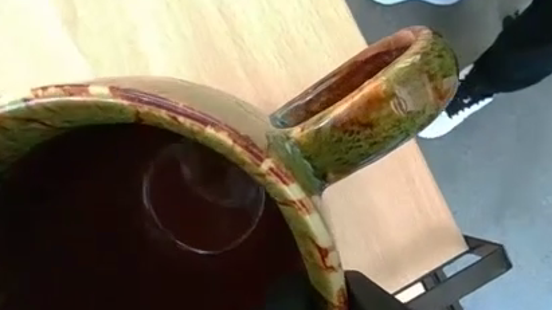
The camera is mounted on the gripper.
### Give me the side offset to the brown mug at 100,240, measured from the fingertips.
I'd say 7.3 cm to the left.

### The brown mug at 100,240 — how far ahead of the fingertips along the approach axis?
Something like 3.5 cm.

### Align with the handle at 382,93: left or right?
I'd say right.

